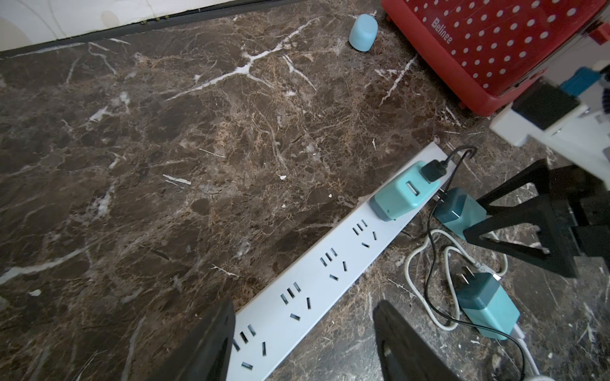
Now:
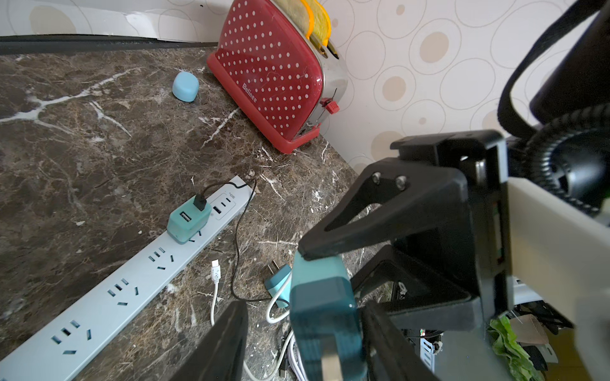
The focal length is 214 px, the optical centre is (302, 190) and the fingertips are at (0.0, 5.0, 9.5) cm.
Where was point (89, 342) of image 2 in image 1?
[309, 311]
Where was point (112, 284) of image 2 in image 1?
[323, 251]
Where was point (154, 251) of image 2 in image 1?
[357, 223]
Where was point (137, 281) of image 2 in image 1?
[344, 255]
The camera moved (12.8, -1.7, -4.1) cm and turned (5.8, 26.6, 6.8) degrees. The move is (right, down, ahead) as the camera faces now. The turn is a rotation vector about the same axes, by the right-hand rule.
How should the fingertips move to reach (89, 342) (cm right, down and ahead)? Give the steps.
In image 1: (309, 311)
Lens distortion: small
With the camera's turn undone = (309, 311) rotated by (-5.8, -26.6, -6.8) degrees = (219, 358)
Parallax in x = 219 − 89 = 130 px
Pixels from centre = 219 − 302 = -83 px
Depth = (focal length × move right − pixels from centre × move ahead) / parallax = (214 × 12.8 − (-83) × (-4.1)) / 130 = (2739.2 − 340.3) / 130 = 2398.9 / 130 = 18.5 cm
Right of the camera ≈ -18.6 cm
Down from the camera ≈ 12.4 cm
Offset = (right, down, depth) − fingertips = (-18.6, 12.4, 18.5) − (0.0, 5.0, 9.5) = (-18.6, 7.4, 9.0) cm
Between the fingers? no
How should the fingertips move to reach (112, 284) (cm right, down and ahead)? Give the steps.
In image 1: (323, 251)
Lens distortion: small
With the camera's turn undone = (323, 251) rotated by (-5.8, -26.6, -6.8) degrees = (228, 283)
Parallax in x = 228 − 112 = 116 px
Pixels from centre = 228 − 302 = -74 px
Depth = (focal length × move right − pixels from centre × move ahead) / parallax = (214 × 12.8 − (-74) × (-4.1)) / 116 = (2739.2 − 303.4) / 116 = 2435.8 / 116 = 21.0 cm
Right of the camera ≈ -18.7 cm
Down from the camera ≈ 8.7 cm
Offset = (right, down, depth) − fingertips = (-18.7, 8.7, 21.0) − (0.0, 5.0, 9.5) = (-18.7, 3.7, 11.5) cm
Between the fingers? no
